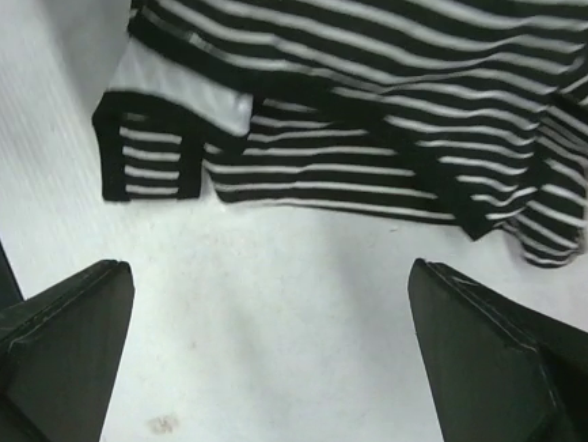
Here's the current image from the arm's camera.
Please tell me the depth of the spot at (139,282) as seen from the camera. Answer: about 30.4 cm
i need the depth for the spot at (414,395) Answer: about 29.5 cm
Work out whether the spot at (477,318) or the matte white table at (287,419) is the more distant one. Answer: the matte white table at (287,419)
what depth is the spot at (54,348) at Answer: about 10.2 cm
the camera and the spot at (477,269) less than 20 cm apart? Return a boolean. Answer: false
